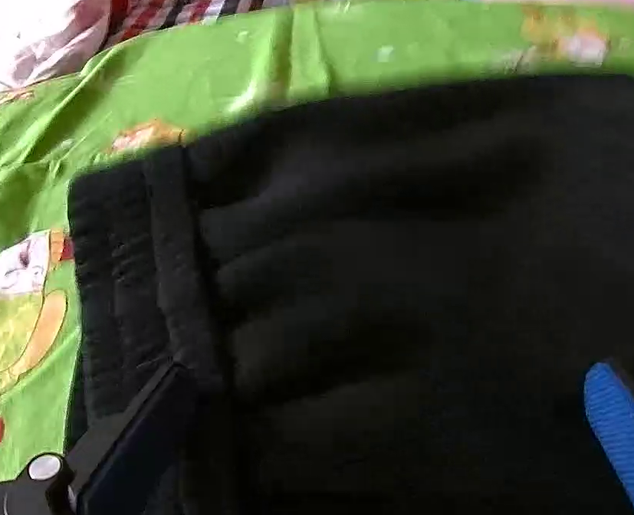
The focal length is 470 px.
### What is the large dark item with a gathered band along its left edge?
A black garment, likely pants

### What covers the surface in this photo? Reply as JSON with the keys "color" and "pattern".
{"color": "bright green", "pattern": "cartoon print"}

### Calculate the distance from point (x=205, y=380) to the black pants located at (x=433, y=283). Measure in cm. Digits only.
7.1

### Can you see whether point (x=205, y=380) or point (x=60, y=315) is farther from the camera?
point (x=60, y=315)

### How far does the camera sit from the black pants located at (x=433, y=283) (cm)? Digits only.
13.8

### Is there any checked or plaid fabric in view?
Yes, a bit of red, black and white checked fabric shows at the top left.

